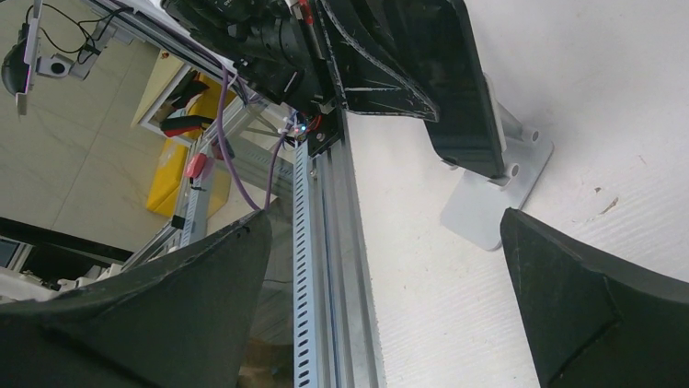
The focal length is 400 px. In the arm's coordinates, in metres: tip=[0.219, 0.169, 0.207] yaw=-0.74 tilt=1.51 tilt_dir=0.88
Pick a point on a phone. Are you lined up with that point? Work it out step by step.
Phone: at (426, 14)
Spot straight below the gripper: (577, 322)
Error right in the picture ≈ 0.008 m (as if seen from straight overhead; perspective puts the point's pixel left of the landing spot)
Error up in the picture ≈ 0.153 m
Picture right, in the arm's axes = (cos(yaw), sin(yaw)) = (cos(-0.74), sin(-0.74)) = (0.738, -0.674)
Picture up, in the arm's axes = (-sin(yaw), cos(yaw)) = (0.674, 0.738)
Move = error right × picture right + error up × picture up = 0.008 × (0.738, -0.674) + 0.153 × (0.674, 0.738) = (0.109, 0.108) m
Target = tip + move = (0.219, 0.169) + (0.109, 0.108) = (0.328, 0.277) m
Length of the move = √(0.109² + 0.108²) = 0.153 m
Lined up (within 0.02 m)? 0.153 ≥ 0.02, so no
